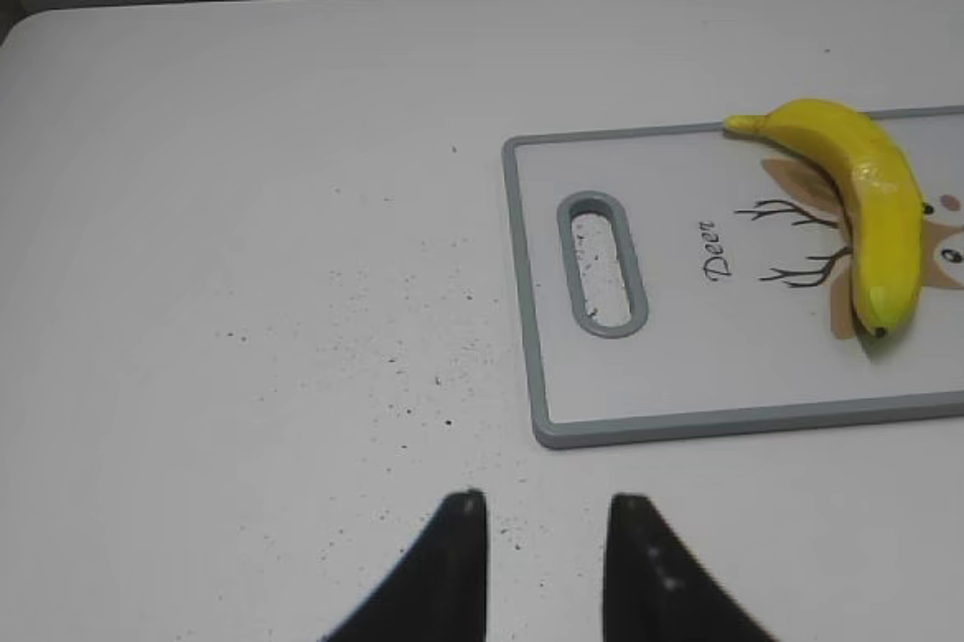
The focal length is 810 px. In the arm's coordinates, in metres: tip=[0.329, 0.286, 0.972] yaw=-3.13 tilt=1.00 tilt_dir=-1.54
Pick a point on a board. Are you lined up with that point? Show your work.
Board: pixel (544, 267)
Spot straight below the gripper: below the image
Error right in the image ≈ -0.002 m
Error up in the image ≈ 0.254 m
Image right, in the arm's axes = (cos(yaw), sin(yaw)) = (cos(-3.13), sin(-3.13)) = (-1.000, -0.012)
Image up, in the arm's axes = (-sin(yaw), cos(yaw)) = (0.012, -1.000)
Move = error right × image right + error up × image up = -0.002 × (-1.000, -0.012) + 0.254 × (0.012, -1.000) = (0.005, -0.254) m
New position = tip + move = (0.329, 0.286) + (0.005, -0.254) = (0.334, 0.032) m
Length of the move = √(0.005² + (-0.254)²) = 0.254 m
Lined up (within 0.02 m)? 0.254 ≥ 0.02, so no
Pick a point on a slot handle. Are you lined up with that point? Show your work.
Slot handle: pixel (602, 264)
Spot straight below the gripper: below the image
Error right in the image ≈ 0.030 m
Error up in the image ≈ 0.259 m
Image right, in the arm's axes = (cos(yaw), sin(yaw)) = (cos(-3.13), sin(-3.13)) = (-1.000, -0.012)
Image up, in the arm's axes = (-sin(yaw), cos(yaw)) = (0.012, -1.000)
Move = error right × image right + error up × image up = 0.030 × (-1.000, -0.012) + 0.259 × (0.012, -1.000) = (-0.027, -0.259) m
New position = tip + move = (0.329, 0.286) + (-0.027, -0.259) = (0.302, 0.027) m
Length of the move = √((-0.027)² + (-0.259)²) = 0.260 m
Lined up (within 0.02 m)? 0.260 ≥ 0.02, so no
